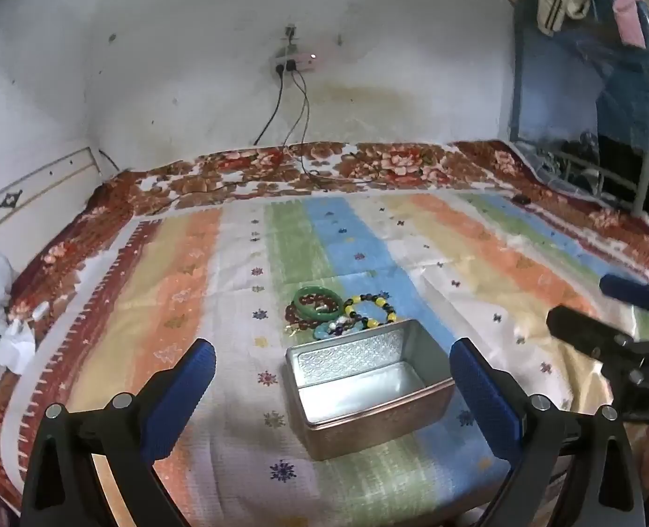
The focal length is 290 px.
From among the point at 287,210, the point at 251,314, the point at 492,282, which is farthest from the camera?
the point at 287,210

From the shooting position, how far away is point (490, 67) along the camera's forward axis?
3.446 ft

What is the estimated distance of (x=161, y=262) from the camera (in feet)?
1.719

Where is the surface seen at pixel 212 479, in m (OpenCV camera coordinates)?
(-0.103, 0.196, 0.192)

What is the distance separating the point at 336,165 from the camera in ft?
3.460

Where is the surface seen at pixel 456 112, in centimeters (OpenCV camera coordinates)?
(65.0, -75.0, 117.8)

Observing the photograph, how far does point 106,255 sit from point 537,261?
0.990 m

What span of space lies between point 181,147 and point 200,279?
89.8 centimetres

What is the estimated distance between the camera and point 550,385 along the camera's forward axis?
25.2cm

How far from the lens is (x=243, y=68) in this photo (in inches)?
37.34

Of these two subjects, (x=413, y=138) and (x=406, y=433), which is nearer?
(x=406, y=433)

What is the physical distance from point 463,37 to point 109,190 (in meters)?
1.727

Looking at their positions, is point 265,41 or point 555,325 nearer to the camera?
point 555,325

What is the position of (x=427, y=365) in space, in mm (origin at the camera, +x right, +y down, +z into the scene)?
(108, 108, 277)

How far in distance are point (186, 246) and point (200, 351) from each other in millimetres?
551

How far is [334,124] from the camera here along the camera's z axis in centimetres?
114.2

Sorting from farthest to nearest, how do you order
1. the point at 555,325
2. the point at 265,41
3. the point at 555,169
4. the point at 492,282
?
1. the point at 555,169
2. the point at 265,41
3. the point at 492,282
4. the point at 555,325

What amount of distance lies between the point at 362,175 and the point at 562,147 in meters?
1.556

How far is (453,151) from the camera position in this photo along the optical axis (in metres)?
1.121

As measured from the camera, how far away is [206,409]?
25.7 centimetres

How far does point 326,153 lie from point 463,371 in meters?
1.118

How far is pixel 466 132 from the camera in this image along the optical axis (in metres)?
1.237

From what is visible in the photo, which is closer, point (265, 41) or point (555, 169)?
point (265, 41)
